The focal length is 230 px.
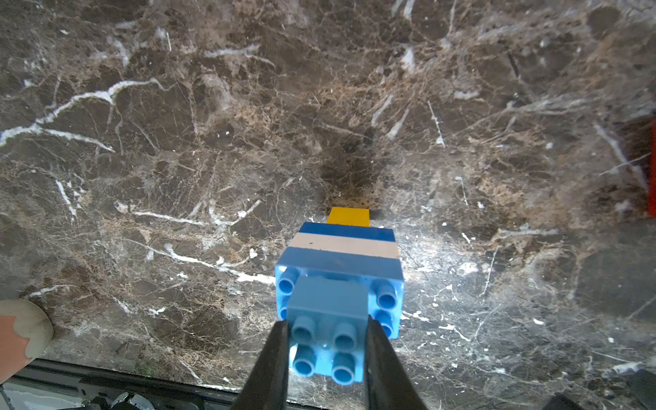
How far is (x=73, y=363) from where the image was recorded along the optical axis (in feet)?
1.125

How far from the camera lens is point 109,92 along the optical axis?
0.688 feet

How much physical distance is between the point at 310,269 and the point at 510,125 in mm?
171

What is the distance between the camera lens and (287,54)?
17.6 cm

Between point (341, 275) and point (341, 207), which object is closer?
point (341, 275)

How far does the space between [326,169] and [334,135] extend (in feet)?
0.088

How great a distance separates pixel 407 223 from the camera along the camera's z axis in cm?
19.6

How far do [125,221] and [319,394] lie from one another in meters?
0.285

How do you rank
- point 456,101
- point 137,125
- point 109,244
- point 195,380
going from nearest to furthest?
point 456,101, point 137,125, point 109,244, point 195,380

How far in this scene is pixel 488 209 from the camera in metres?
0.182

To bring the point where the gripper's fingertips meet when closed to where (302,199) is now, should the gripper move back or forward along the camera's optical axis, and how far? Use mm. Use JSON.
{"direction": "forward", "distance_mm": 112}

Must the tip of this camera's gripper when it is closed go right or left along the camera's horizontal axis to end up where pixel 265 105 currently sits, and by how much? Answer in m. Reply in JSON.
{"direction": "left", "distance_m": 0.049}

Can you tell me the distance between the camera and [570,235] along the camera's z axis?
17.7 cm

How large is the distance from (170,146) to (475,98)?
258 mm

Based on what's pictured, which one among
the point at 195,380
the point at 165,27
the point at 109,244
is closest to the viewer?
the point at 165,27

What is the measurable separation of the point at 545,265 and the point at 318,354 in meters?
0.206

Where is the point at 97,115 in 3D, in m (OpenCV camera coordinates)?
(-0.217, -0.080, 0.219)

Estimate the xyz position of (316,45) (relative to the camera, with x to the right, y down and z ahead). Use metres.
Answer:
(-0.007, -0.112, 0.171)

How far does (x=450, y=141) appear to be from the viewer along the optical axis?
0.570ft

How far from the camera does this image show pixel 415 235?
0.650 ft

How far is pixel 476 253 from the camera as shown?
19.3 centimetres

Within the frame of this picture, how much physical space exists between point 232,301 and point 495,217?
264 millimetres

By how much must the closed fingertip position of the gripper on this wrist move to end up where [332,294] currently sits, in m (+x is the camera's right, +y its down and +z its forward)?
(0.003, -0.016, 0.000)

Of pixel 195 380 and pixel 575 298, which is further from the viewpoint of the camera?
pixel 195 380

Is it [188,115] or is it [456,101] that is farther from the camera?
[188,115]

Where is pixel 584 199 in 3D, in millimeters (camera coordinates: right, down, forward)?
(191, -4, 169)

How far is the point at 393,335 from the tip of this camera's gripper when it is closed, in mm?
39
